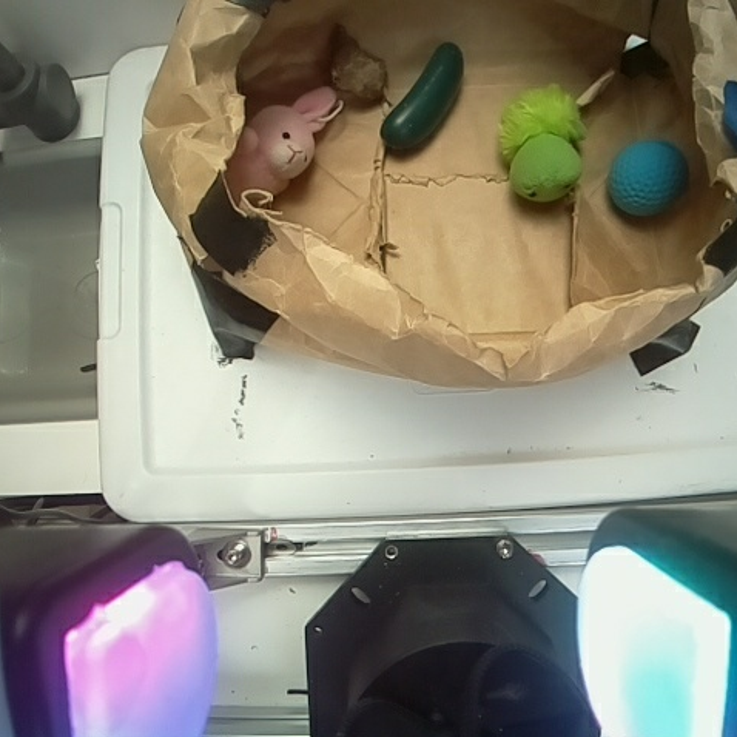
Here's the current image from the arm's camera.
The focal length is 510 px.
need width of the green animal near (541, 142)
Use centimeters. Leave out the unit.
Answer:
4.3
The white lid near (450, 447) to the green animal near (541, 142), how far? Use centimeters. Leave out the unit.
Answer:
17.2
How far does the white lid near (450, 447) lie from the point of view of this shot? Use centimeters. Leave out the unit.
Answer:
29.5
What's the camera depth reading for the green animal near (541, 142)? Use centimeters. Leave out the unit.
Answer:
26.0
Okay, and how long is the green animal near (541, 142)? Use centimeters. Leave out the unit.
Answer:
6.2
